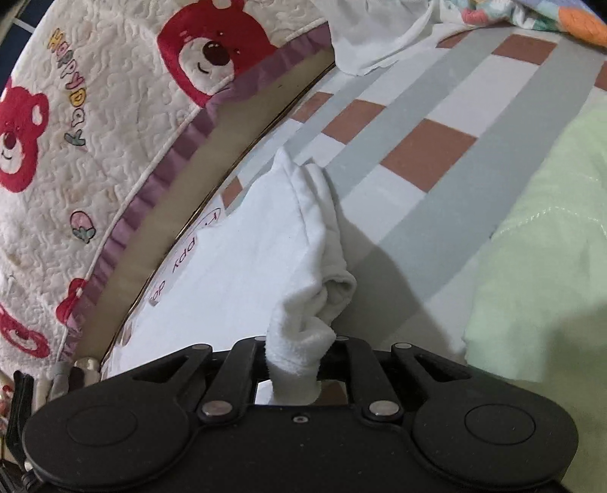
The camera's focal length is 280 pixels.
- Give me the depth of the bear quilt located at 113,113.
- It's about 35.8 cm away.
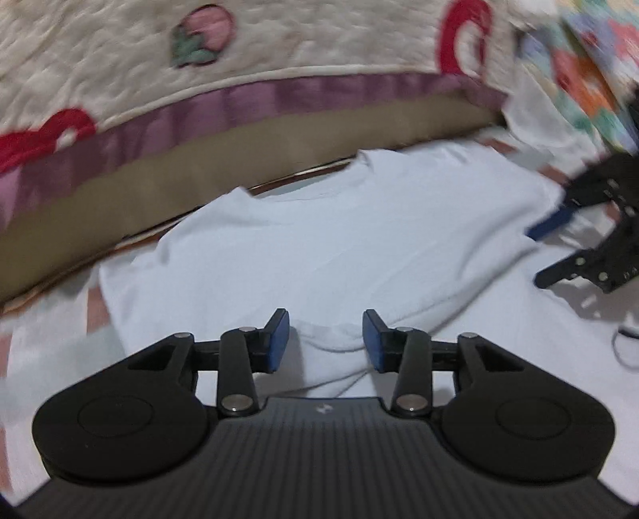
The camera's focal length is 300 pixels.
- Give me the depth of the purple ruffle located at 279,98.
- It's about 30.1 cm away.
